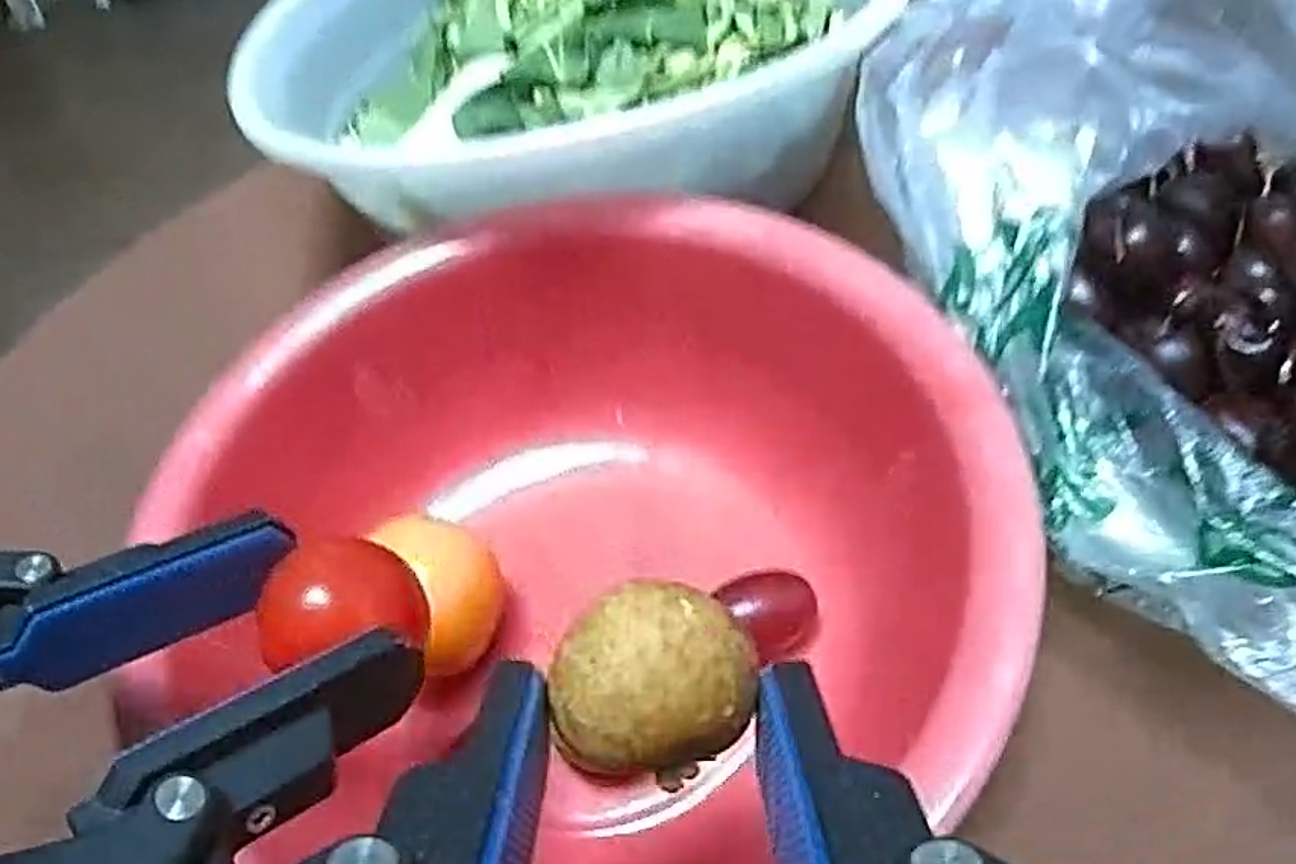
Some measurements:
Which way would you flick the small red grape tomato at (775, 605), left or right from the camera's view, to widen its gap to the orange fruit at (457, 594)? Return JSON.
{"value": "right"}
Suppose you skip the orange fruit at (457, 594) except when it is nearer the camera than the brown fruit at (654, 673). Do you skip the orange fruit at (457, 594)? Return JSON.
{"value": "yes"}
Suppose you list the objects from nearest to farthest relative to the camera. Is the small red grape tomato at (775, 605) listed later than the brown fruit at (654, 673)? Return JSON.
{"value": "yes"}
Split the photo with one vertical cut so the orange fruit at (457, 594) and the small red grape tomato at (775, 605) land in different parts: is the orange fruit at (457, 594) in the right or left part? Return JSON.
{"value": "left"}
